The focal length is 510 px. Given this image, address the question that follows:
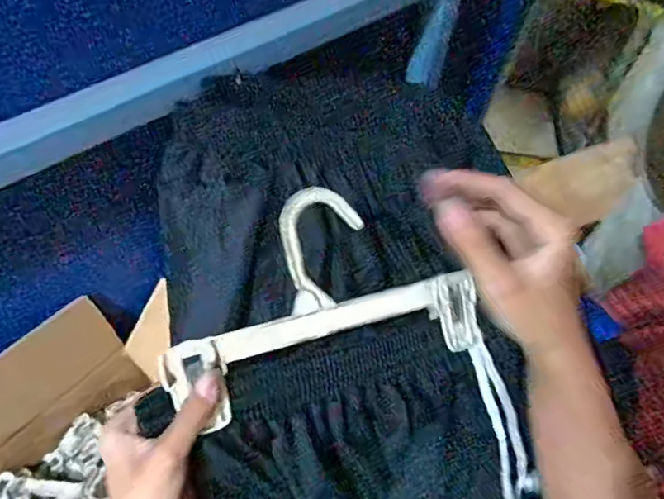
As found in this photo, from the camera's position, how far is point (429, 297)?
15.89 inches

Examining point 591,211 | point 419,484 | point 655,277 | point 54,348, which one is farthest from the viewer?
point 591,211

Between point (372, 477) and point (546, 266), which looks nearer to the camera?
point (546, 266)

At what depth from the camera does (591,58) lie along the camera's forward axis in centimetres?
166.1

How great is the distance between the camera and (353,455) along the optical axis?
464 mm

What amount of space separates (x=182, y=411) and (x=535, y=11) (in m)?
1.735

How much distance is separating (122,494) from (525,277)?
276 mm

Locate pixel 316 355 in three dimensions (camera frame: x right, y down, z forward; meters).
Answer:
(-0.014, 0.097, 0.467)

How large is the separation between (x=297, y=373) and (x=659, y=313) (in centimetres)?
60.6

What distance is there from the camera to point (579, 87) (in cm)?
181.2

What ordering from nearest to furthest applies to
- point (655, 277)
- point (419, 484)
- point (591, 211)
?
point (419, 484) < point (655, 277) < point (591, 211)

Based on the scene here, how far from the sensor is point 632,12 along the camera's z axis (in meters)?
1.421

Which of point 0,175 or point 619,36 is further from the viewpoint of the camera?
point 619,36

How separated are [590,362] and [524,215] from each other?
0.104 m

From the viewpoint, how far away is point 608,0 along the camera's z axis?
1.507 meters

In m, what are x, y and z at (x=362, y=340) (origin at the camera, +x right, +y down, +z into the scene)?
(0.028, 0.081, 0.457)

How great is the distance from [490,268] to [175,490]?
236 mm

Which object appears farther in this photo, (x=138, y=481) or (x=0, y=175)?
(x=0, y=175)

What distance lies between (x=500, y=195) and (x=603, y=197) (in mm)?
1525

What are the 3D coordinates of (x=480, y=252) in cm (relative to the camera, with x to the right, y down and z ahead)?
(8.3, 0.2, 28.7)

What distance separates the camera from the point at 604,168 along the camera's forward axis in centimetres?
157.5

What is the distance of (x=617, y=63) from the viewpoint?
5.173 ft

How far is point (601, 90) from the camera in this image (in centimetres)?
172.0
